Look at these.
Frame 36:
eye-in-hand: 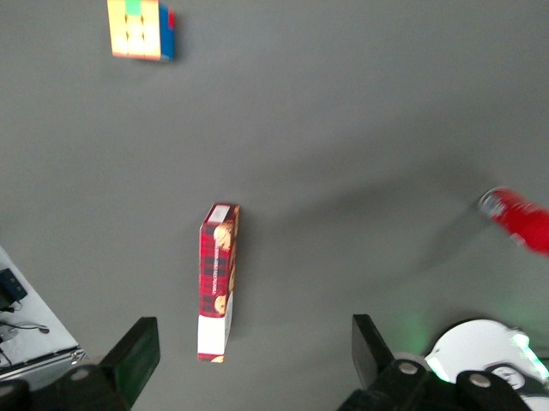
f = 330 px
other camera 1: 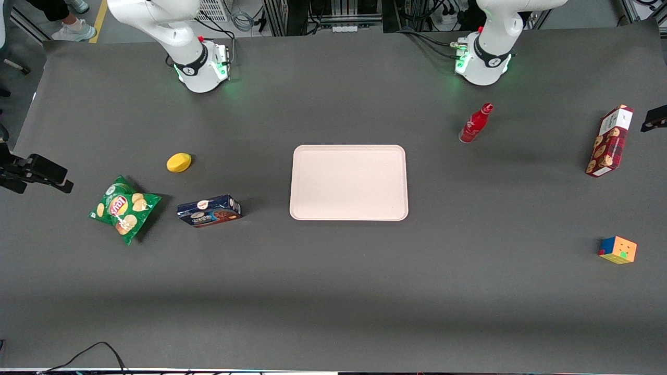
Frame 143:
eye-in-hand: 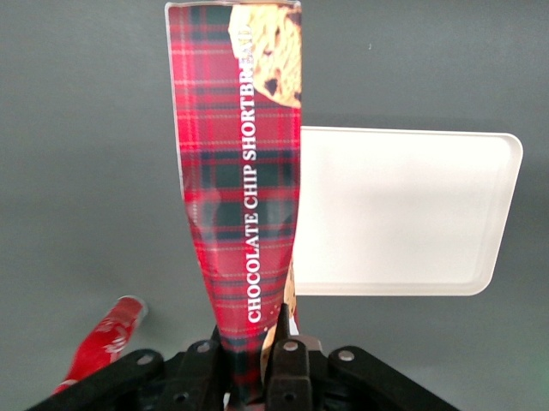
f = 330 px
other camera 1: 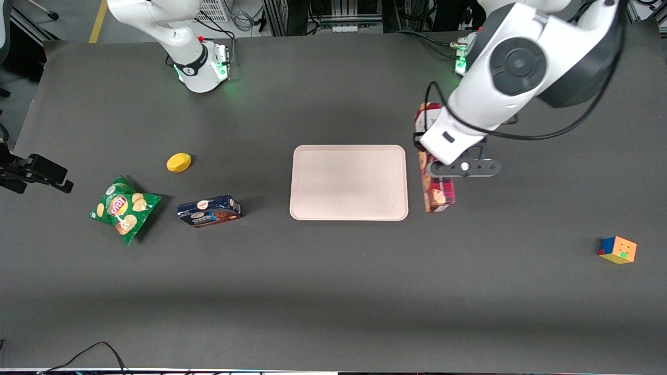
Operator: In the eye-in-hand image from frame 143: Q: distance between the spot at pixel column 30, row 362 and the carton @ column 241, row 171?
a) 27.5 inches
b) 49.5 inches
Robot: a)
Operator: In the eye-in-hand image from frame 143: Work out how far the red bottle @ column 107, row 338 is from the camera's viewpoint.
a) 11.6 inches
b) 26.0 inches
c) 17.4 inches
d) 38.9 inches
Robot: c)
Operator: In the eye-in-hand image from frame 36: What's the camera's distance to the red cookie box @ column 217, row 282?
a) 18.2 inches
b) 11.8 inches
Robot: a)
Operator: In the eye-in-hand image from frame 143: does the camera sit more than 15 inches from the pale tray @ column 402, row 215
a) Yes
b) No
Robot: a)
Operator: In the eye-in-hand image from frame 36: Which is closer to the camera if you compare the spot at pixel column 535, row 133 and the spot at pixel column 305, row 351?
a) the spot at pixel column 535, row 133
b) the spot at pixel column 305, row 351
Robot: a)
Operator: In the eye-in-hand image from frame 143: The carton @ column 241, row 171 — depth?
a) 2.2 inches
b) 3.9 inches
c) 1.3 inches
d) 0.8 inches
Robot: b)
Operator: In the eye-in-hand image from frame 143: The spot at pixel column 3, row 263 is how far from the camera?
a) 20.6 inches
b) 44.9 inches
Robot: a)
